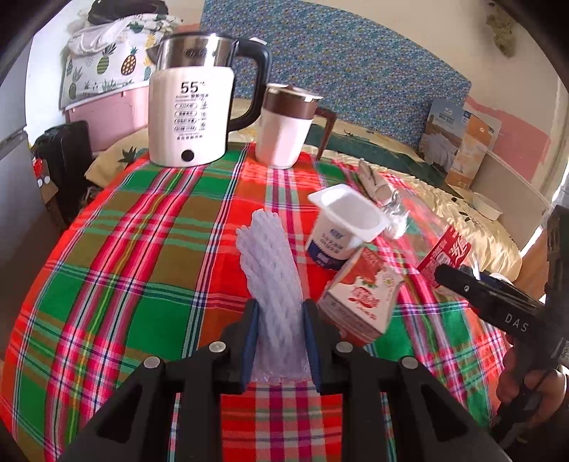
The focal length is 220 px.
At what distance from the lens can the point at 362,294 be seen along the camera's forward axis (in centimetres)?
14.8

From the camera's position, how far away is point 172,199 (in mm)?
232

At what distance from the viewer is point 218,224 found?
21.9 cm

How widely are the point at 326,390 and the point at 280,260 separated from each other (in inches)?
3.11

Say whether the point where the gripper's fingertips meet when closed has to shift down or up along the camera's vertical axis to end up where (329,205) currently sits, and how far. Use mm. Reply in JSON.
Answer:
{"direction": "up", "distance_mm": 72}

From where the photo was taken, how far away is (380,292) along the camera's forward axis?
6.16 inches

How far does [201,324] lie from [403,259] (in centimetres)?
23.6

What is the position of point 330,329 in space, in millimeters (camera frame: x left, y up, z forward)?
(-21, -36, 90)

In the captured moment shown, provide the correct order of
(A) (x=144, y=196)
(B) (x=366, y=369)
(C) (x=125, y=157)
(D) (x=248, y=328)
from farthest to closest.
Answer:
(C) (x=125, y=157) > (A) (x=144, y=196) > (D) (x=248, y=328) > (B) (x=366, y=369)

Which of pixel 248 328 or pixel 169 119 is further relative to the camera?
pixel 169 119

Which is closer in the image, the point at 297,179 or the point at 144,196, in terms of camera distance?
the point at 144,196

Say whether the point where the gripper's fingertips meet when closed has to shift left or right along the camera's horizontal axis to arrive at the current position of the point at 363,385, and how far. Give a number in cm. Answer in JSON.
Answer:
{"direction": "right", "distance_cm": 2.6}

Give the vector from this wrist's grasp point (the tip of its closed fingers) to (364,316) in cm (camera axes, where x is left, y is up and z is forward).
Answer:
(-5.5, -1.0, 0.2)

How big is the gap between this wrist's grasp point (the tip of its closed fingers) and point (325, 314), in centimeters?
3.6

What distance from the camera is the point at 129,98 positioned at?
0.586 metres

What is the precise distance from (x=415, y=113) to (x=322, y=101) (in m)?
0.693

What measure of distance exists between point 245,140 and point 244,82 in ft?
2.859

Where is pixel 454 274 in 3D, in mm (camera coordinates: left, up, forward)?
(-145, -22, 140)

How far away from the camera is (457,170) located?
97.3 cm

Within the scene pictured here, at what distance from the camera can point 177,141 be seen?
26.9 centimetres

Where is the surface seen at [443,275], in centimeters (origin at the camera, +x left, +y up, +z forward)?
(-14.0, -2.3, 15.1)

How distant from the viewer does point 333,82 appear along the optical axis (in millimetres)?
1070

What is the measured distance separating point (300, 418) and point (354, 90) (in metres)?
1.569

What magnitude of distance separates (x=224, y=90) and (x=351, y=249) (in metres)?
0.290

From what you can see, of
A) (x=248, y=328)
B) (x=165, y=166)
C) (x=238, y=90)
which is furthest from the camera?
(x=238, y=90)

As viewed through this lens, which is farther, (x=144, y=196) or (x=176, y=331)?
(x=144, y=196)

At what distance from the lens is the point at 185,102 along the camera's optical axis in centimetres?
23.1
